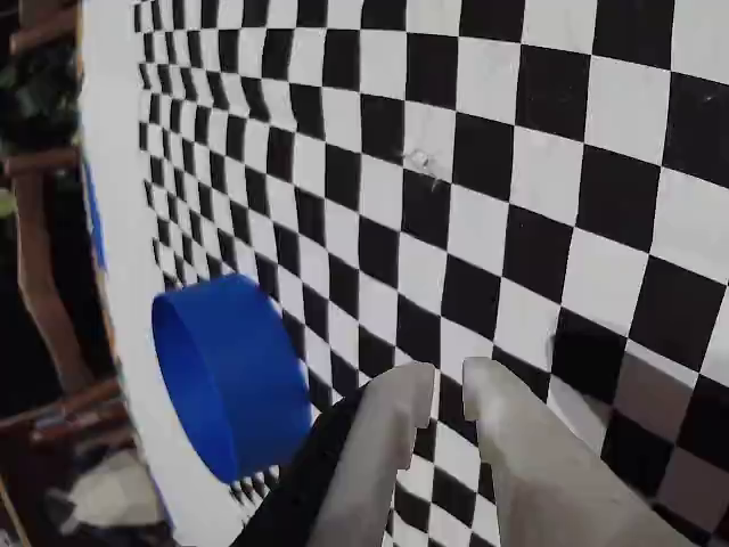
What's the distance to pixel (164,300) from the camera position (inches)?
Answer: 11.6
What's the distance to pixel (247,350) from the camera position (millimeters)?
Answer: 256
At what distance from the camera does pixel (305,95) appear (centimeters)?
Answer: 20.7
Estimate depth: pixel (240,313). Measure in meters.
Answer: 0.265
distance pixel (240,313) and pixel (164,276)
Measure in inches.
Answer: 6.3
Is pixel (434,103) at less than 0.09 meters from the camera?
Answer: No.
